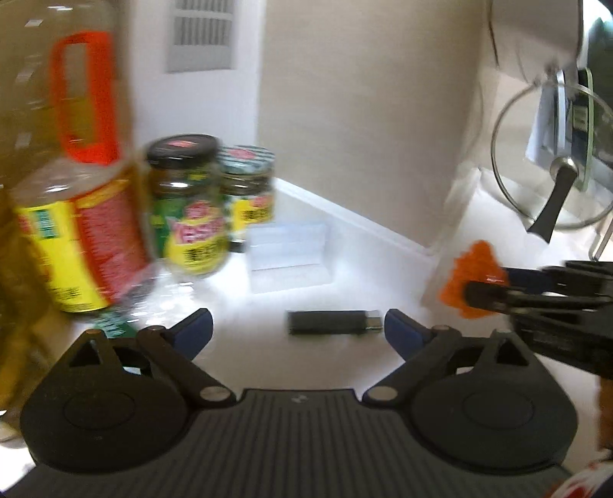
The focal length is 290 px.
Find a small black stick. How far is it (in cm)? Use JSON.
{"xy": [333, 322], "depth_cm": 22.5}
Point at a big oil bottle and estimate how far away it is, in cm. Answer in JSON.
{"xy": [77, 214], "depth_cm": 14.3}
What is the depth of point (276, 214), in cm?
32.3
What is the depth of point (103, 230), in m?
0.163
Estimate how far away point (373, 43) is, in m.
0.187
